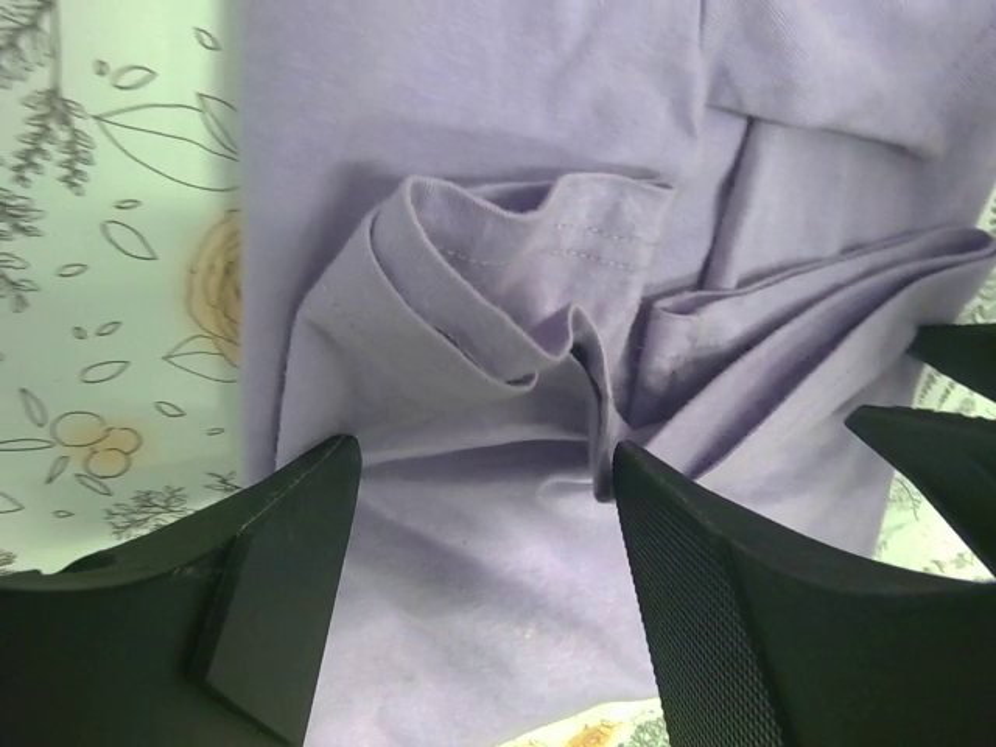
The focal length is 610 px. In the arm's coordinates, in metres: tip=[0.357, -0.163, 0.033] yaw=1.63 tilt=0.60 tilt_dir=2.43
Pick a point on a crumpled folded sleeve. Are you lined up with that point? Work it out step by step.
Crumpled folded sleeve: pixel (529, 327)
Spot straight below the gripper: (474, 445)
Error right in the picture ≈ 0.017 m
Error up in the picture ≈ 0.028 m
Picture right, in the arm's axes = (cos(yaw), sin(yaw)) = (cos(1.63), sin(1.63)) = (-0.059, 0.998)
Picture up, in the arm's axes = (-sin(yaw), cos(yaw)) = (-0.998, -0.059)
Move = error right × picture right + error up × picture up = 0.017 × (-0.059, 0.998) + 0.028 × (-0.998, -0.059) = (-0.029, 0.015) m
Target = tip + move = (0.357, -0.163) + (-0.029, 0.015) = (0.328, -0.148) m
Distance to move = √((-0.029)² + 0.015²) = 0.033 m
Lined up (within 0.02 m)? 0.033 ≥ 0.02, so no
